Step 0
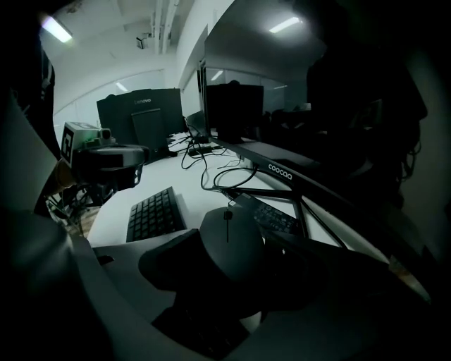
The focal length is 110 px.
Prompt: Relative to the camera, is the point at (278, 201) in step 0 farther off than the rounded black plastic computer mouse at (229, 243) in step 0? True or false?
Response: True

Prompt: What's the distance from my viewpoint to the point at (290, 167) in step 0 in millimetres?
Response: 131 mm

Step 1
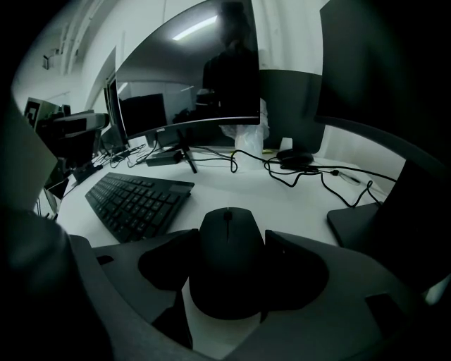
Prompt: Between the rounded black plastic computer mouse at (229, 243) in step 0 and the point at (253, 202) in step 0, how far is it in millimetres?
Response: 134 mm

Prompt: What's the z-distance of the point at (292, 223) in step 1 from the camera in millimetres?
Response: 129 mm

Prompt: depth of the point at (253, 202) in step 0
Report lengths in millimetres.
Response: 208 mm

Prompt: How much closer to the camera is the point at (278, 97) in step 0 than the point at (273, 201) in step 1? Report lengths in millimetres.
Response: 55 mm

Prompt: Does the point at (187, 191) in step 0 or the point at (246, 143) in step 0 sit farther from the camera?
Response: The point at (187, 191) in step 0

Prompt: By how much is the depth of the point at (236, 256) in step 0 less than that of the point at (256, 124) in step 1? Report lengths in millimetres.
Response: 151 mm

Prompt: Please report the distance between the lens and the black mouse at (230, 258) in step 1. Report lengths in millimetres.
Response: 71 mm

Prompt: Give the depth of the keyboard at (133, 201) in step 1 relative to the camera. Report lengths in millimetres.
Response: 144 mm

